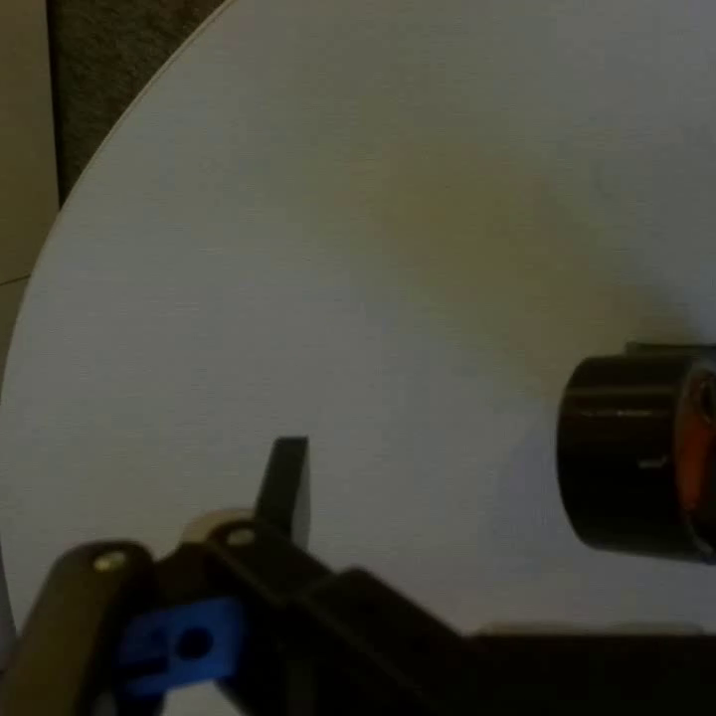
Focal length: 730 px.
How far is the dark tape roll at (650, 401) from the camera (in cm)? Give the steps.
Real size ≈ 4.6 cm
Edges: (640, 553), (658, 346)
Size in the image = √((658 − 640)² + (553 − 346)²) = 208 px
Distance = focal length × real size / size in the image = 730 × 4.6 / 208 = 16.1 cm
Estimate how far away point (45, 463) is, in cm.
49.1
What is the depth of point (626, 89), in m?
0.168
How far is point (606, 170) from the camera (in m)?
0.178
